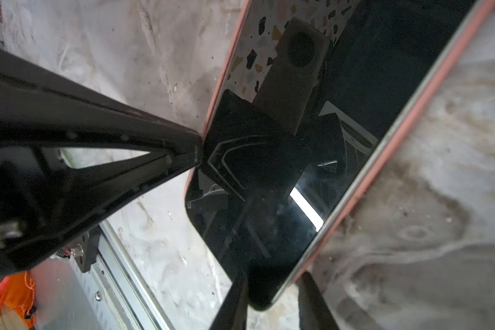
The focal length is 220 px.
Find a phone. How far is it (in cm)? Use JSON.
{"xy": [350, 43], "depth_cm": 7.0}
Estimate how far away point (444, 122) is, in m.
0.067
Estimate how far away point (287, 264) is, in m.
0.086
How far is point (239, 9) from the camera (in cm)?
10.1
